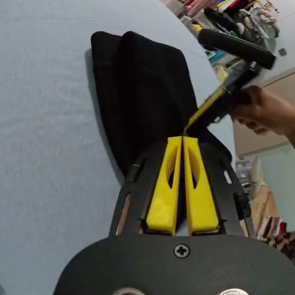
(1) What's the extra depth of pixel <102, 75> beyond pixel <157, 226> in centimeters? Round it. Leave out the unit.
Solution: 16
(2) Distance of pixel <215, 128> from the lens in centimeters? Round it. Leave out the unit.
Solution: 44
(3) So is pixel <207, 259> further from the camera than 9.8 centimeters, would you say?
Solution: No.
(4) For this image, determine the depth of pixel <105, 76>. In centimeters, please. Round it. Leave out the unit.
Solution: 22
